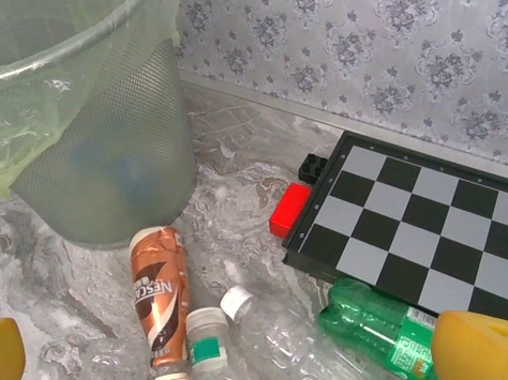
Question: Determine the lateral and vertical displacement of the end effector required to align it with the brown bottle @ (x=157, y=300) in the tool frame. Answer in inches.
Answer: 2.5 in to the left and 8.3 in down

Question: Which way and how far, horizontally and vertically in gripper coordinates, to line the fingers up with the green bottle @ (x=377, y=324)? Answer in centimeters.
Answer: 13.4 cm to the right and 20.0 cm down

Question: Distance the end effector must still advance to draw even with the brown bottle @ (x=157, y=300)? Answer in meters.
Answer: 0.248 m

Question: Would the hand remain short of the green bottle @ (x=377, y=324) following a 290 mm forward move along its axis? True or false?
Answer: false

